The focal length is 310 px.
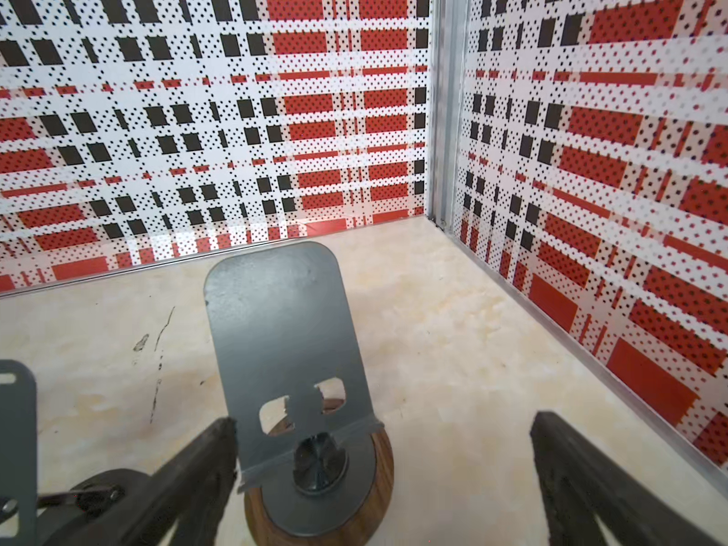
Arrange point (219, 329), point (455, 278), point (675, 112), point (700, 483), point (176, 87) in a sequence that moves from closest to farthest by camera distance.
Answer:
1. point (219, 329)
2. point (700, 483)
3. point (675, 112)
4. point (455, 278)
5. point (176, 87)

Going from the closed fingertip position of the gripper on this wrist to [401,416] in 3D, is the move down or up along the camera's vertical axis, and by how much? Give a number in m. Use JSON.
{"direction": "down", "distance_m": 0.052}

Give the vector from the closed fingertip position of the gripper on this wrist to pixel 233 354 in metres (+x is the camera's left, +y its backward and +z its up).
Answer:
(0.067, -0.057, 0.012)

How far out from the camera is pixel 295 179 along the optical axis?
0.491 meters

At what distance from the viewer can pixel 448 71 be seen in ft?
1.389

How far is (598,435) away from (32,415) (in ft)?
1.020

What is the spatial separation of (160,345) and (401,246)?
0.966 ft

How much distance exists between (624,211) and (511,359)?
0.511 ft

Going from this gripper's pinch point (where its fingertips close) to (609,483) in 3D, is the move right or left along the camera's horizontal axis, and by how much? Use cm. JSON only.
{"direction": "right", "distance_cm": 4.7}

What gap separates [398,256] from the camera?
408 millimetres

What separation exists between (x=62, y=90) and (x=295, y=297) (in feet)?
1.429

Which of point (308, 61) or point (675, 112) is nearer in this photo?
point (675, 112)

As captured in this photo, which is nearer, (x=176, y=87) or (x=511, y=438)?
(x=511, y=438)

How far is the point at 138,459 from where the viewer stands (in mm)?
226

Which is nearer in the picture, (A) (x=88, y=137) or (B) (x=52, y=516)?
(B) (x=52, y=516)

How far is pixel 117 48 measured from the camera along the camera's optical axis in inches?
14.53

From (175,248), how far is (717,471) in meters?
0.656

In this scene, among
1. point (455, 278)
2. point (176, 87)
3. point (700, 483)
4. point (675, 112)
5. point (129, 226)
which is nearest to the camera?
point (700, 483)

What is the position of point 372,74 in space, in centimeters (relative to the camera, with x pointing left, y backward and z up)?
(-1.4, -43.9, 26.9)

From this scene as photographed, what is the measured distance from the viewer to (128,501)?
6.7 cm

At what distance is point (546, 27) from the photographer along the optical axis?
288 millimetres

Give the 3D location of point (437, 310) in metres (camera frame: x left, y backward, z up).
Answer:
(-0.078, -0.319, -0.036)

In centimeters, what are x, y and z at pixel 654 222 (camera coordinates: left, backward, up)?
(-23.5, -23.0, 3.8)

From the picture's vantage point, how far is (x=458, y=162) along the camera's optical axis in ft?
1.596

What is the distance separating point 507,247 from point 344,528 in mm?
360

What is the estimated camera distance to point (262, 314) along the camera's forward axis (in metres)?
0.157

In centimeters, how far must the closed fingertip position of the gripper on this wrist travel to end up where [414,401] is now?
15.4
